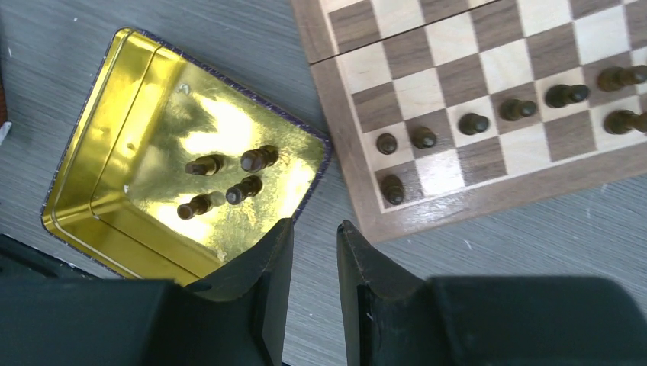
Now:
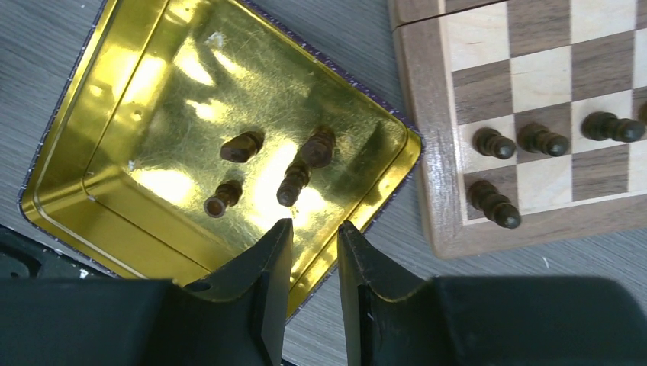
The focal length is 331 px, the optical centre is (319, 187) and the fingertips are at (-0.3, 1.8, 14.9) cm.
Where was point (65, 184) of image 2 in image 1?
[76, 204]
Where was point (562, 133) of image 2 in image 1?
[444, 132]
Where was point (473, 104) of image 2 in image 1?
[371, 117]
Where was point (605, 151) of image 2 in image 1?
[481, 143]
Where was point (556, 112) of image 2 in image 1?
[436, 116]
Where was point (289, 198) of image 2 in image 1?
[233, 197]
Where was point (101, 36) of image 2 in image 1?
[99, 93]
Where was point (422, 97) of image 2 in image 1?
[332, 115]
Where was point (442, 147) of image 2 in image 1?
[354, 151]
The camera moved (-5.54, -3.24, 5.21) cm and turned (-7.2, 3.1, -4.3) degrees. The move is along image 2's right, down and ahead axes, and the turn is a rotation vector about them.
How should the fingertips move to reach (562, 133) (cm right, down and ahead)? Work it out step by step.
Match in image 1: (444, 132)
Lens distortion: small
Without the rotation = (444, 132) rotated by (7.2, -3.1, 4.3) degrees = (432, 99)
Disparity in x = 432 - 562 = -130 px
Pixels from centre = 432 - 319 = 113 px
Depth = (focal length × move right - pixels from centre × move ahead) / disparity = (331 × (-5.54) - 113 × 5.21) / (-130) = (-1833.74 - 588.73) / (-130) = -2422.47 / (-130) = 18.6 cm
Right of the camera ≈ 13.9 cm
Down from the camera ≈ -3.1 cm
Offset = (right, down, depth) - fingertips = (13.9, -3.1, 18.6) - (-0.3, 1.8, 14.9) = (14.2, -4.9, 3.7) cm
Would closing now pinch that exact spot? no
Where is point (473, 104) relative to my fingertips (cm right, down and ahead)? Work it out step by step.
Match in image 1: (371, 117)
Lens distortion: small
Without the rotation = (371, 117) rotated by (7.2, -3.1, 4.3) degrees = (361, 76)
Disparity in x = 361 - 473 = -112 px
Pixels from centre = 361 - 319 = 42 px
Depth = (focal length × move right - pixels from centre × move ahead) / disparity = (331 × (-5.54) - 42 × 5.21) / (-112) = (-1833.74 - 218.82) / (-112) = -2052.56 / (-112) = 18.3 cm
Right of the camera = (x - centre x) × depth / focal length = (473 - 319) × 18.3 / 331 = 8.5 cm
Down from the camera = (y - centre y) × depth / focal length = (104 - 187) × 18.3 / 331 = -4.6 cm
Offset = (right, down, depth) - fingertips = (8.5, -4.6, 18.3) - (-0.3, 1.8, 14.9) = (8.8, -6.4, 3.4) cm
Would closing now pinch that exact spot? no
